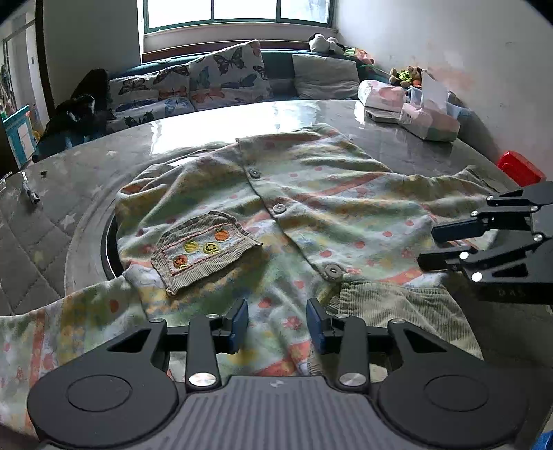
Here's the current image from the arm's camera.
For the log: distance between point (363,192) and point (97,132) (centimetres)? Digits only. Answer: 172.3
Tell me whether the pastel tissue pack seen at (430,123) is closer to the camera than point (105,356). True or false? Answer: False
